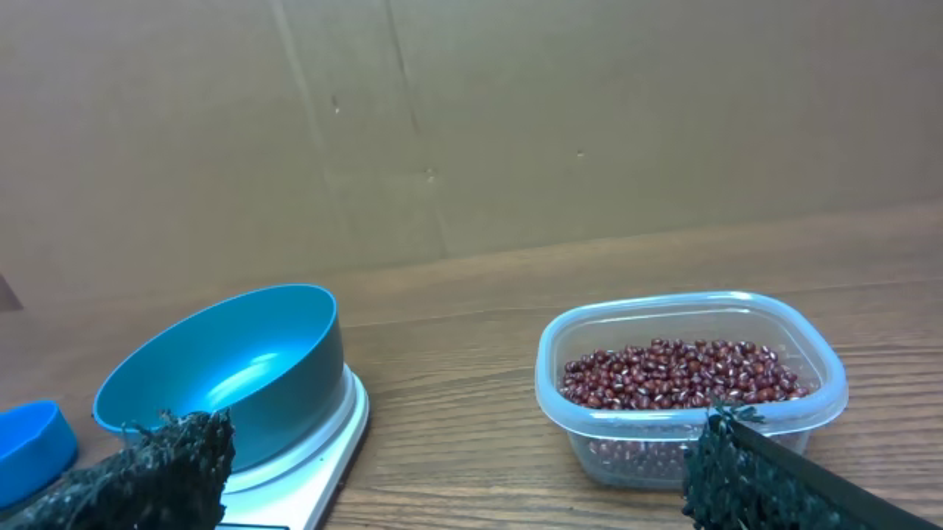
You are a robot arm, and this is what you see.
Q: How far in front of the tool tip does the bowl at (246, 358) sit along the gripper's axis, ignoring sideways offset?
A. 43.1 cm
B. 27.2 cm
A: B
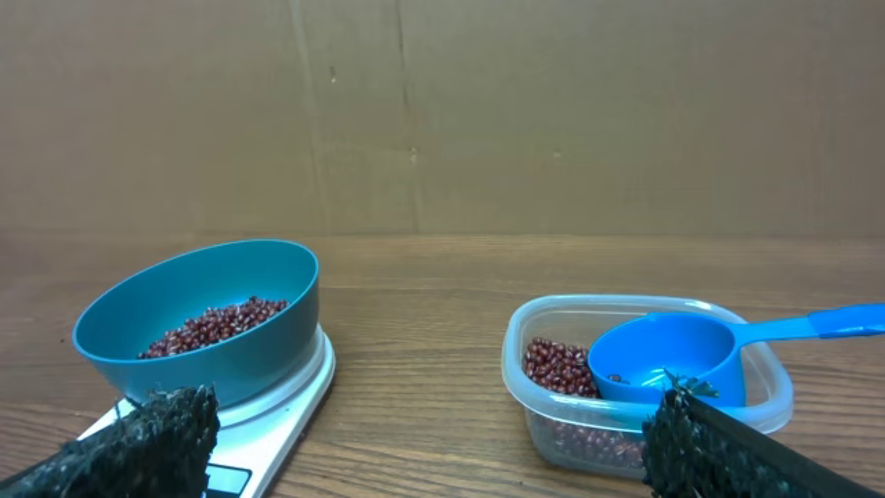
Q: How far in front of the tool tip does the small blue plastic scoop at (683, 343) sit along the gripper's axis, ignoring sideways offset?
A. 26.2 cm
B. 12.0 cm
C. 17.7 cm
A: C
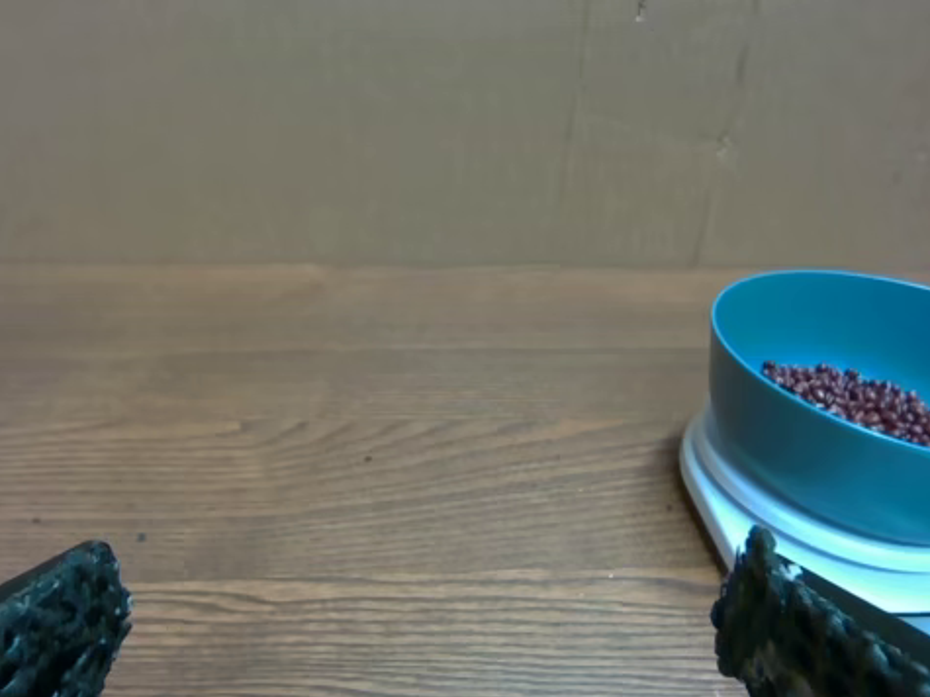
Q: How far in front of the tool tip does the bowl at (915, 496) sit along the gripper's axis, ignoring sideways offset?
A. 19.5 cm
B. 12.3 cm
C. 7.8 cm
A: B
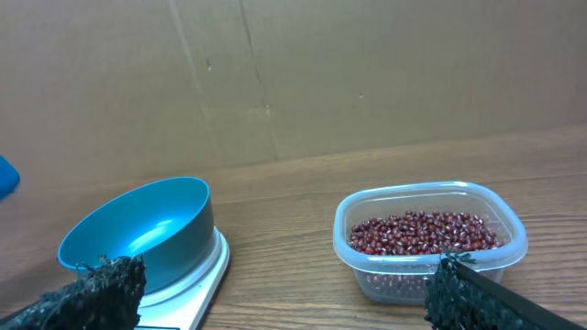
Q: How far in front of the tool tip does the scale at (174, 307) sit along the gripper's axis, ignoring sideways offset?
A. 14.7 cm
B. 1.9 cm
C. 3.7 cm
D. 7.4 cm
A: A
